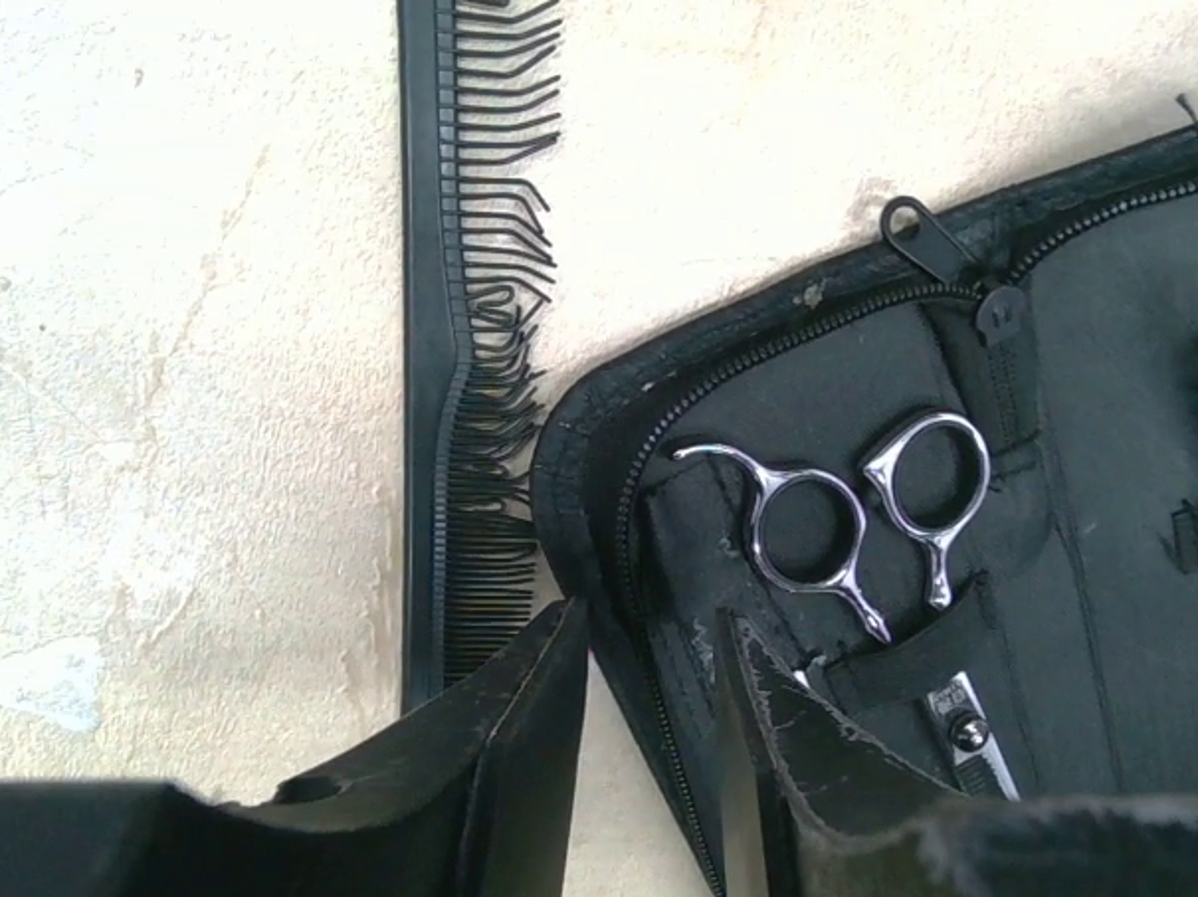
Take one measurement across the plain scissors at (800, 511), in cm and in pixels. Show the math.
True span ~ 2.4 cm
Opposite edges: (765, 577), (823, 469)
Span in the image = sqrt((823 - 765)**2 + (577 - 469)**2) = 123 px
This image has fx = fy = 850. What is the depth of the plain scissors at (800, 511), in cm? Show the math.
Distance from the camera = focal length * true span / span in the image = 850 * 2.4 / 123 = 16.6 cm
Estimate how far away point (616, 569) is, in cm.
15.9
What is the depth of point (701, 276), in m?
0.16
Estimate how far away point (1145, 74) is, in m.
0.18
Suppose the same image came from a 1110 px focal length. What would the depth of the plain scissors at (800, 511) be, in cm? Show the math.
Distance from the camera = focal length * true span / span in the image = 1110 * 2.4 / 123 = 21.7 cm
